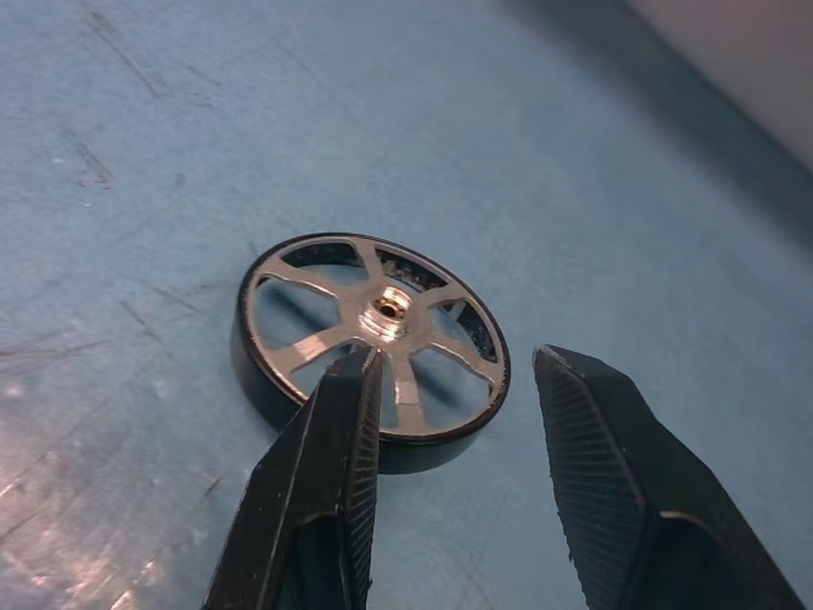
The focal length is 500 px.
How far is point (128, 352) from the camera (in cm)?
14.1
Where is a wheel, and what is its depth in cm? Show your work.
Location: (390, 310)
Edges: (239, 294), (500, 404)
Size in pixels = sqrt((500 - 239)^2 + (404 - 294)^2) = 283 px
Physical size: about 8.3 cm
Distance = focal length * physical size / size in pixels = 500 * 8.3 / 283 = 14.7 cm
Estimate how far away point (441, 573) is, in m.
0.148
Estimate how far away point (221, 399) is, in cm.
14.5
